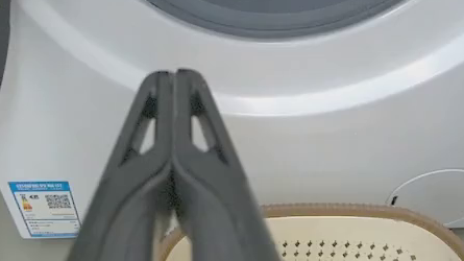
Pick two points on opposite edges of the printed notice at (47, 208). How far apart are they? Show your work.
Physical size ≈ 6.9 cm
Opposite edges: (17, 210), (75, 208)
Size in pixels = √((75 - 17)² + (210 - 208)²) = 58 px
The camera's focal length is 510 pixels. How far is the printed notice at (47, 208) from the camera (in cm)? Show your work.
Depth = focal length × physical size / size in pixels = 510 × 6.9 / 58 = 60.7 cm
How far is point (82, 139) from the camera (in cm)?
51.5
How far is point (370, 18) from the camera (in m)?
0.45
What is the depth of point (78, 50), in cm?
45.5
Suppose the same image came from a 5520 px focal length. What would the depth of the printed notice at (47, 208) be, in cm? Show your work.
Depth = focal length × physical size / size in pixels = 5520 × 6.9 / 58 = 656.7 cm
